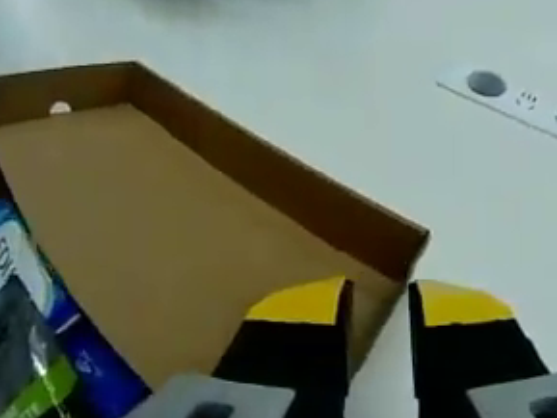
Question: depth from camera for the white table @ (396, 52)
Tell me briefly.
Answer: Looks like 39.9 centimetres.

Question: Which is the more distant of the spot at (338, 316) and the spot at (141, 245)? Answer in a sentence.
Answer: The spot at (141, 245) is deeper.

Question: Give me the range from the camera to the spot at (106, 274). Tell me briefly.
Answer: Estimated at 19.5 centimetres.

